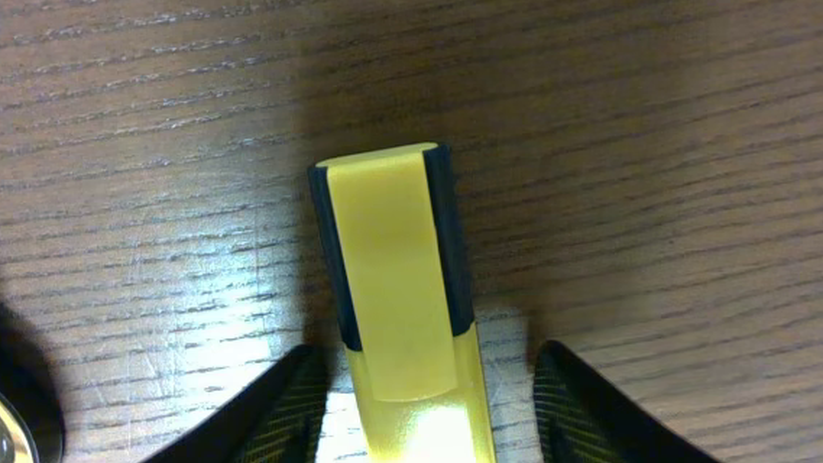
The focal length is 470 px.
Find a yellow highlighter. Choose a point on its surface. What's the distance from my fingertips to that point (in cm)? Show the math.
Where the fingertips would meet: pixel (424, 378), depth ≈ 9.5 cm
Yellow highlighter: pixel (382, 191), depth ≈ 7.1 cm
Ahead = object depth - fingertip depth = 7.1 - 9.5 = -2.4 cm
Right of the fingertips ≈ -0.6 cm
Down from the fingertips ≈ -3.7 cm
Total distance = √(ahead² + right² + down²) = √((-2.4)² + (-0.6)² + (-3.7)²) = 4.5 cm
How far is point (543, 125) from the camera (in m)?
0.089
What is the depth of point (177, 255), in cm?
9.1
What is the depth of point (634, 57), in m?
0.087
